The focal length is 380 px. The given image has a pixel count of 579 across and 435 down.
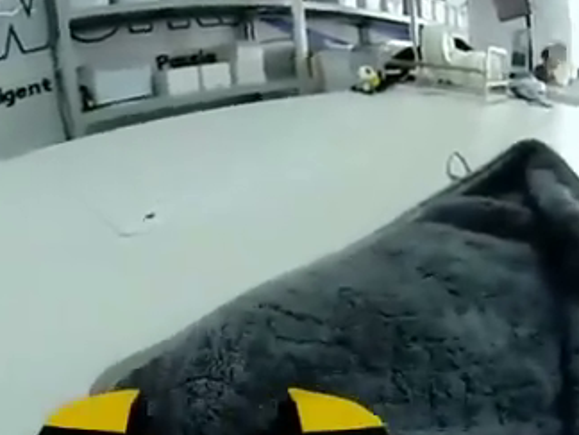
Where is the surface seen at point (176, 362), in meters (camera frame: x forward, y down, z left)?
(0.124, 0.052, 0.039)

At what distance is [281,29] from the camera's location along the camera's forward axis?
294.0cm

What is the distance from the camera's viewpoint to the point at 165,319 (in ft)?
0.638

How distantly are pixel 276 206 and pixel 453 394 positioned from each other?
246 millimetres

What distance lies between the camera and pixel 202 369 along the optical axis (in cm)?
12.1

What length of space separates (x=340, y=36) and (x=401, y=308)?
374.6cm

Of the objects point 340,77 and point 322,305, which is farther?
point 340,77

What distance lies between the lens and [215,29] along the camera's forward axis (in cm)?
262.7

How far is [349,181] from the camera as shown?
39.6 cm

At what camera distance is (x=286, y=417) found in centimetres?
9.8

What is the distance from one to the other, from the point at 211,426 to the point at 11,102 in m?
2.539

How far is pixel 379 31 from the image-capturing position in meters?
3.644

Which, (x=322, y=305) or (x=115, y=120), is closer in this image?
(x=322, y=305)

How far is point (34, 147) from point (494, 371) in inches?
102.23

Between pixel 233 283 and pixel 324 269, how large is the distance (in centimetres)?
7.4

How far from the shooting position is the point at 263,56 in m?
2.554

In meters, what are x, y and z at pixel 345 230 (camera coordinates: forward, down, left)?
(0.292, 0.009, -0.044)

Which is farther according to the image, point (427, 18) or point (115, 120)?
point (427, 18)

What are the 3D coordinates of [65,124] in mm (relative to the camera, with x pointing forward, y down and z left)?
(2089, -624, 1422)

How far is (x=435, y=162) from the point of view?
464 millimetres

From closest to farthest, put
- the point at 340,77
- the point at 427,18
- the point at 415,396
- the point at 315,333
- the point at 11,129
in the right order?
the point at 415,396
the point at 315,333
the point at 11,129
the point at 340,77
the point at 427,18

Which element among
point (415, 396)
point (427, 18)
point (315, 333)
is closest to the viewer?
point (415, 396)

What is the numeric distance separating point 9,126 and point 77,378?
2.460m
